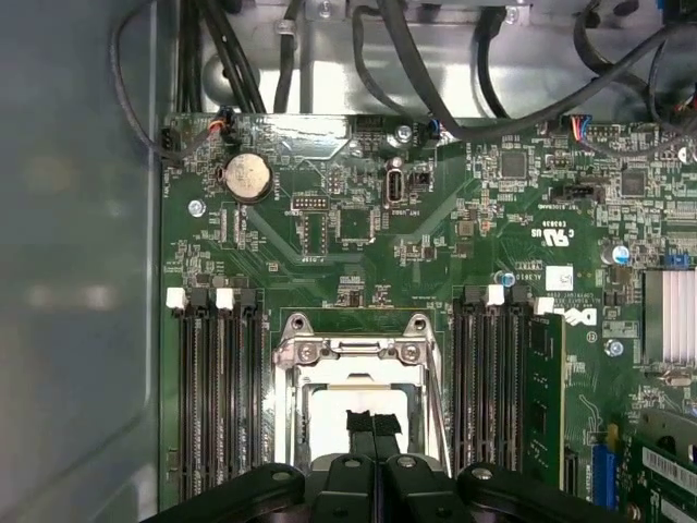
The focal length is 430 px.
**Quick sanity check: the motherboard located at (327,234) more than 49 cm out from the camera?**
no

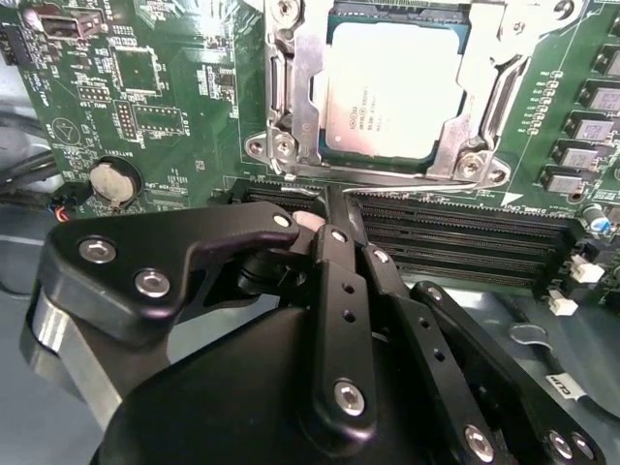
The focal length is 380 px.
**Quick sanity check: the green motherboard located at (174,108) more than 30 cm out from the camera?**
no

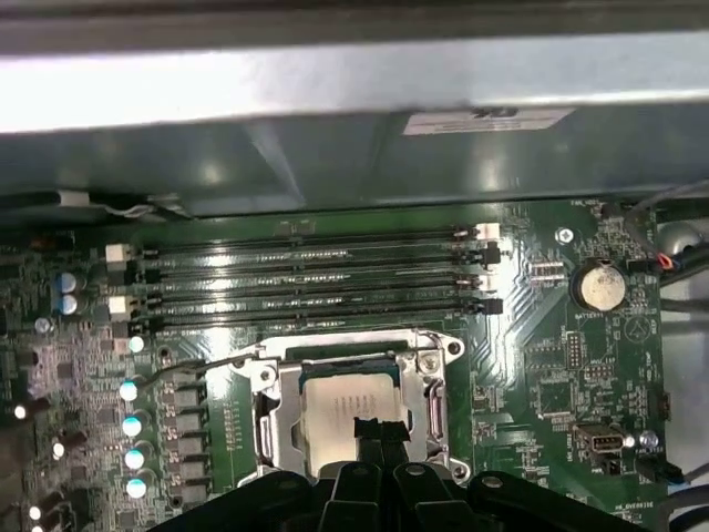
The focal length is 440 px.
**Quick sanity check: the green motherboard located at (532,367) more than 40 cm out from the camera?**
no

